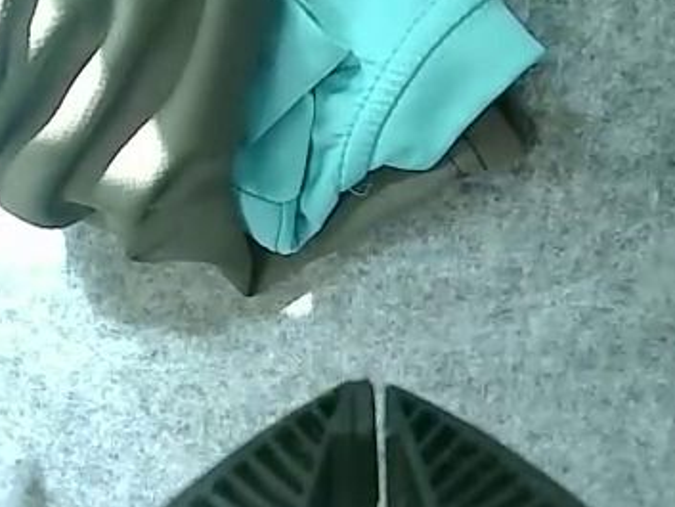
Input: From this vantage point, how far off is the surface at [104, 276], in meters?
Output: Looks like 0.283 meters.
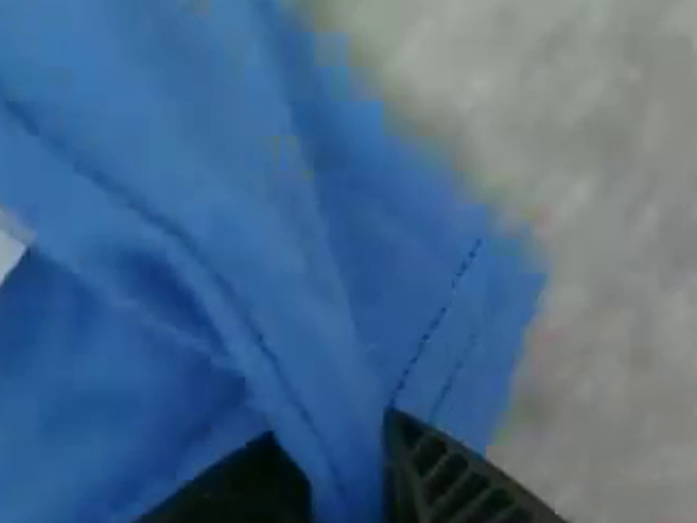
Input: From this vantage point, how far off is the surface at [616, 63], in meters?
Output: Looks like 0.190 meters.
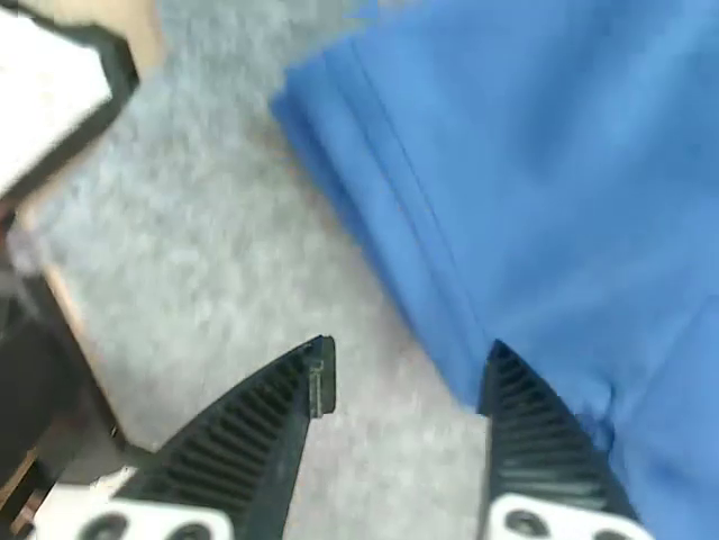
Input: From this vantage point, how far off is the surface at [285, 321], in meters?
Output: Looks like 0.160 meters.
